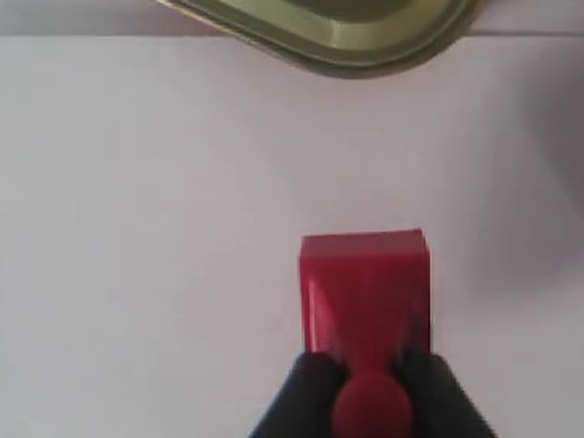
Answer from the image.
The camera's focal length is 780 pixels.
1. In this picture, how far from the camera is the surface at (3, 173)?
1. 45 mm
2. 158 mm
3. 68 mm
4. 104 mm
2
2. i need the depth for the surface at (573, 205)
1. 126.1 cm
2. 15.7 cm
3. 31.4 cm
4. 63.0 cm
2
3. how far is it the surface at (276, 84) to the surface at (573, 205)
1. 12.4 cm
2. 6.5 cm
2
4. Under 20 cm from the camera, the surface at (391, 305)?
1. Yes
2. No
1
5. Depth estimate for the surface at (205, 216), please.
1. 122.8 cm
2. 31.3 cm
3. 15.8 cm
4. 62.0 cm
3
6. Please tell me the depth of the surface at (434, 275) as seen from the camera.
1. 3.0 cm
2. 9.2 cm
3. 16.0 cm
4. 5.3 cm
3
